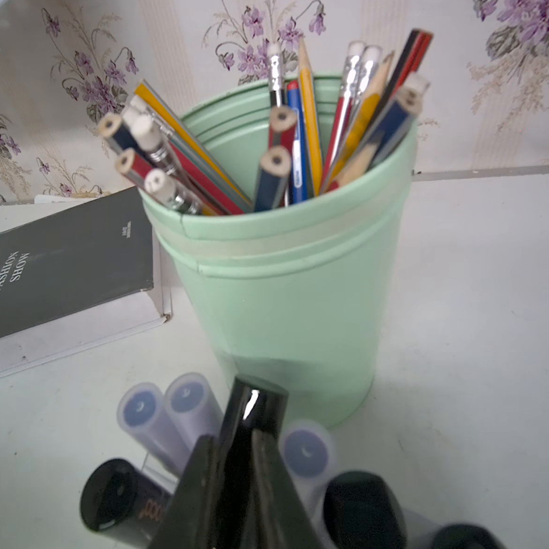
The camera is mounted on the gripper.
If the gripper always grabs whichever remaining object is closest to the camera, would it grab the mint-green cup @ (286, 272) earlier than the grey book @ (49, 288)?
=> Yes
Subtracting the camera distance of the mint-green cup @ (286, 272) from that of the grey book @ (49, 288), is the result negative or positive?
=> Positive
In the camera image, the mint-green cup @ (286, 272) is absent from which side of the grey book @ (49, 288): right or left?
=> Left
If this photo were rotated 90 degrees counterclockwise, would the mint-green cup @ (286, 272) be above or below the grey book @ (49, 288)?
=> Above
